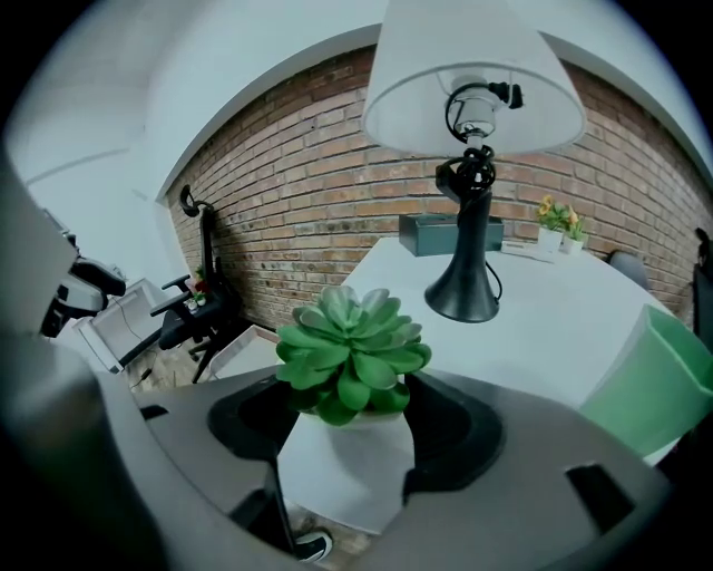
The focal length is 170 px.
(1) From this vantage point, how far off is the spot at pixel (436, 364)?
(A) 0.218 metres (B) 0.133 metres
Solution: B
(2) How far does the spot at pixel (361, 263) lie from the point of view of this shot?
(A) 0.376 metres (B) 0.097 metres (C) 0.191 metres
Solution: A
(3) What's the range from the camera to the spot at pixel (310, 207)?
(A) 0.662 metres (B) 0.120 metres (C) 0.374 metres (D) 0.212 metres
Solution: A
(4) What's the camera depth reading for the spot at pixel (333, 247)?
(A) 0.378 metres (B) 0.708 metres
Solution: B
(5) Looking at this photo, is the spot at pixel (452, 195) farther from the camera than the spot at pixel (422, 225)?
(A) No (B) Yes
Solution: A
(6) Tell me the distance from the camera to the spot at pixel (422, 213).
(A) 0.841 metres (B) 0.523 metres (C) 0.326 metres (D) 0.203 metres
Solution: B
(7) I need the actual distance from the spot at pixel (361, 263) to the spot at pixel (333, 247), not the on-screen one.
(A) 0.052 metres (B) 0.366 metres (C) 0.191 metres (D) 0.099 metres
Solution: B
